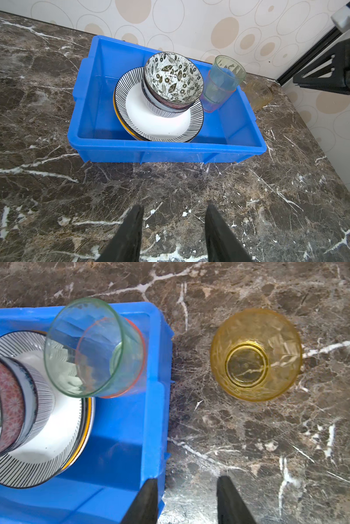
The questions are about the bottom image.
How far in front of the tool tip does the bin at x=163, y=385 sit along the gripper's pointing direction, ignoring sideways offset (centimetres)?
Roughly 10.9 cm ahead of the tips.

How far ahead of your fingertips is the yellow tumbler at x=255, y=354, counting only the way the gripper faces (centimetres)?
19.0 cm or so.

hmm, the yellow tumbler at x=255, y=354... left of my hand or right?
Right, I think.

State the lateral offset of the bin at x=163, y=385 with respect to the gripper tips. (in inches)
Looks like 0.8 in left.

